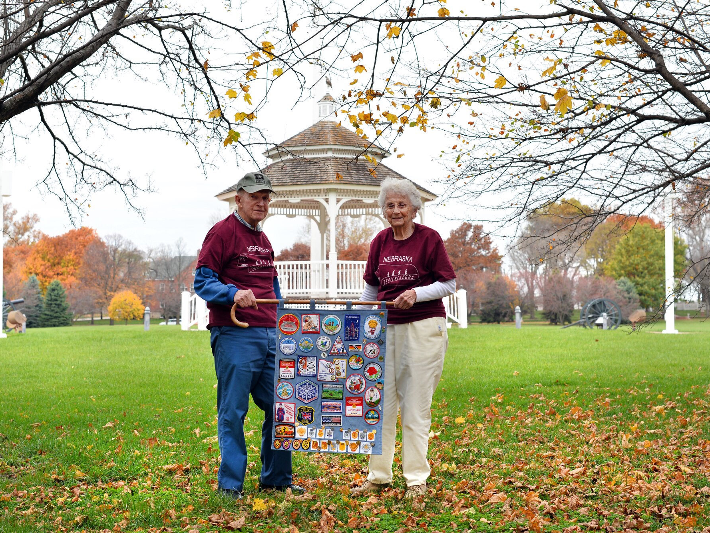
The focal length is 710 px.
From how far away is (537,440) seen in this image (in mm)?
7032

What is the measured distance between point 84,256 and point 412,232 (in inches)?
1910

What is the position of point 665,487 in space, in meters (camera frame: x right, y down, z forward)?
(2.21, 1.57, 5.12)

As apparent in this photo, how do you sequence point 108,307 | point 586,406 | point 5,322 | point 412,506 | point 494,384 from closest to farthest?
point 412,506 < point 586,406 < point 494,384 < point 5,322 < point 108,307

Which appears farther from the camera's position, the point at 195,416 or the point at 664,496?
the point at 195,416

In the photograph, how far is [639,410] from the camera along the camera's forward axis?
873 cm

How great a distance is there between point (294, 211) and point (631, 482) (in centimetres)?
1758

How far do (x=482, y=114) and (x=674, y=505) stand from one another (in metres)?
4.97

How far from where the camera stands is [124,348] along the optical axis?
16.5 meters

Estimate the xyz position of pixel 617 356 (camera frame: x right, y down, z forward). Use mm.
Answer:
(5390, 1852, 14709)

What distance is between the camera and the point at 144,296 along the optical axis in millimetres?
51276

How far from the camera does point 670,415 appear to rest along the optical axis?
850 cm

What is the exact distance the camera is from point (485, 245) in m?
44.0

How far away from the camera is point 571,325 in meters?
30.1

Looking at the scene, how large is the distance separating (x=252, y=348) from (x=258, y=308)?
0.90 ft

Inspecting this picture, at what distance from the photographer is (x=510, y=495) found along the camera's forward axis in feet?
16.6

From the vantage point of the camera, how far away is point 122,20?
669 cm

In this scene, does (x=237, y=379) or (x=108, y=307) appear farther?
(x=108, y=307)

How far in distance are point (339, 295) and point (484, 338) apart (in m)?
4.04

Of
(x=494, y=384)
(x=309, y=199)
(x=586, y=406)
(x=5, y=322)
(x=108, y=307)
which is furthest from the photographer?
(x=108, y=307)

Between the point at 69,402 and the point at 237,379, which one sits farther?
the point at 69,402

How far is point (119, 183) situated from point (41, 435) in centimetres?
301

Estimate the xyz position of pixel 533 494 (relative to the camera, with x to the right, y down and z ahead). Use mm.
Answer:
(1229, 1569, 4939)
